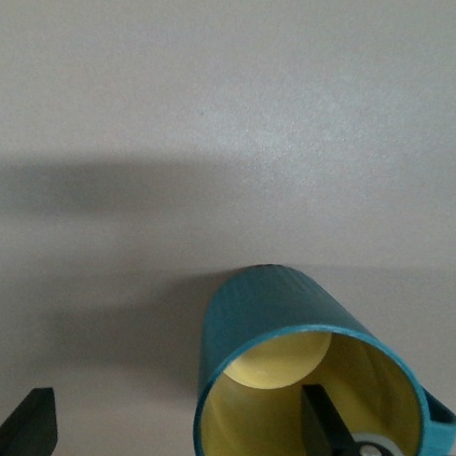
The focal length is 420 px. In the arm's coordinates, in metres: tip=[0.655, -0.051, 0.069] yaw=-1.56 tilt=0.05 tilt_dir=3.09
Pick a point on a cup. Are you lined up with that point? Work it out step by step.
Cup: at (264, 432)
Spot straight below the gripper: (187, 327)
Gap right in the image ≈ 0.038 m
Gap up in the image ≈ -0.036 m
Image right, in the arm's axes = (cos(yaw), sin(yaw)) = (cos(-1.56), sin(-1.56)) = (0.011, -1.000)
Image up, in the arm's axes = (-sin(yaw), cos(yaw)) = (1.000, 0.011)
Move = gap right * image right + gap up * image up = 0.038 * (0.011, -1.000) + (-0.036) * (1.000, 0.011) = (-0.036, -0.038) m
New position = tip + move = (0.655, -0.051) + (-0.036, -0.038) = (0.619, -0.089) m
Distance to move = sqrt((-0.036)^2 + (-0.038)^2) = 0.052 m
Lined up (within 0.02 m)? 0.052 >= 0.02, so no
